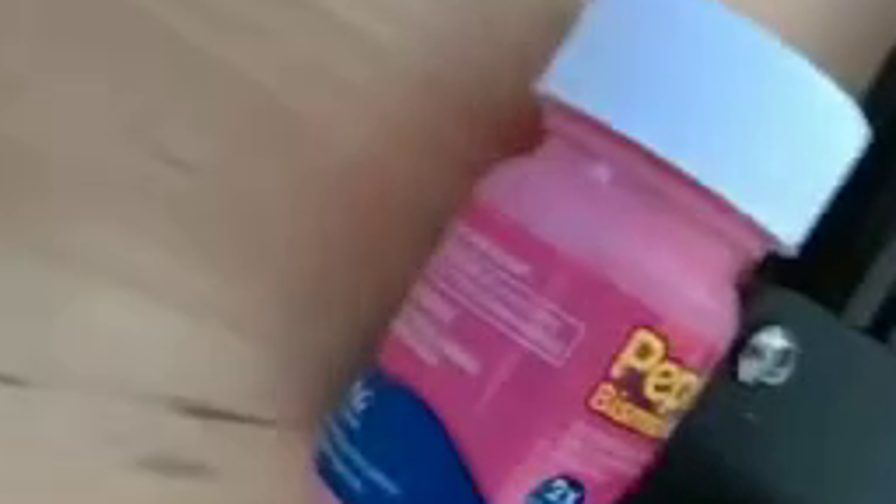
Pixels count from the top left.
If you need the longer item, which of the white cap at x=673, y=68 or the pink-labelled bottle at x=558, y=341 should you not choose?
the white cap
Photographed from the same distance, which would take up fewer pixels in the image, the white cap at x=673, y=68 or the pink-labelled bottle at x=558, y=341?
the white cap
